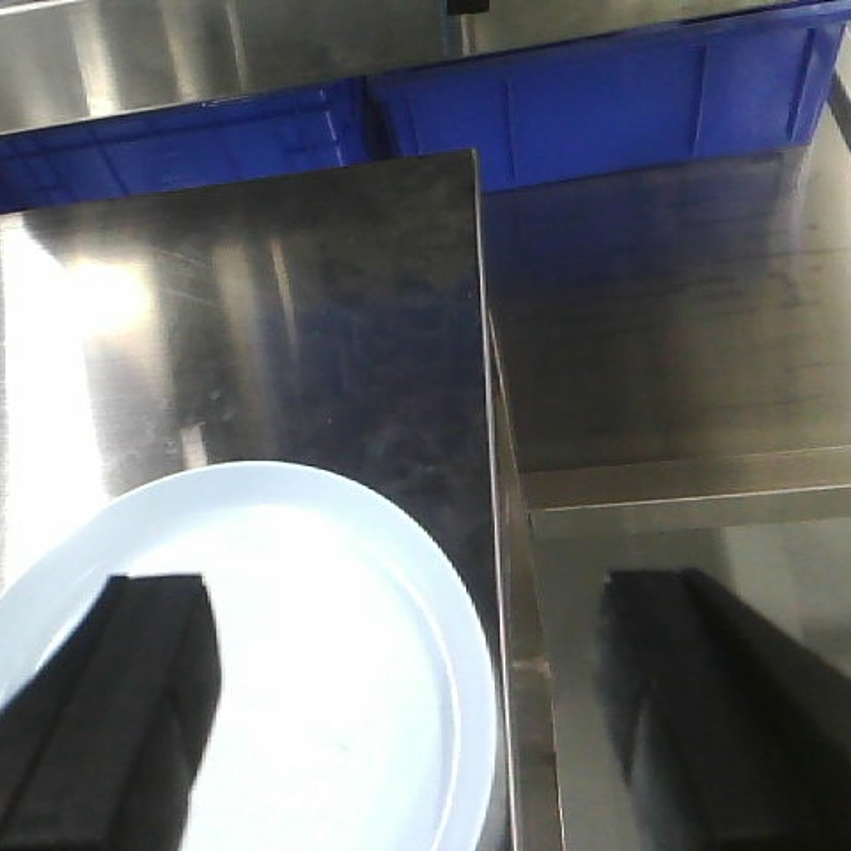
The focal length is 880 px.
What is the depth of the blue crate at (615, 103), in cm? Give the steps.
Real span ≈ 45.4 cm
Edges: (390, 140), (832, 68)
Span in the image = √((832 - 390)² + (140 - 68)²) = 448 px
Distance from the camera = focal length · real span / span in the image = 880 · 45.4 / 448 = 89.2 cm
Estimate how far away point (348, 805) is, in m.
0.27
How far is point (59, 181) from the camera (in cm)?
93.9
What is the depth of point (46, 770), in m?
0.08
